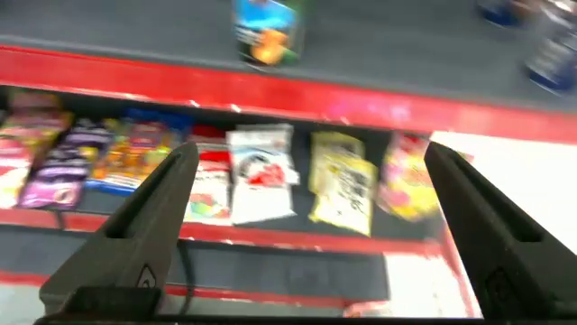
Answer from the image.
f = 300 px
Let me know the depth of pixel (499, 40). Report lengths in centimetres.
43.6 cm
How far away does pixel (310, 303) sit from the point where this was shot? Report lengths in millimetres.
970 mm
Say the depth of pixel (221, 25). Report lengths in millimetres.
368 mm
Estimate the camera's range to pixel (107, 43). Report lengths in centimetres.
32.3 cm
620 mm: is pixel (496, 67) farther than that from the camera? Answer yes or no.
No
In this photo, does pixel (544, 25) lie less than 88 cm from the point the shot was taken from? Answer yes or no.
Yes
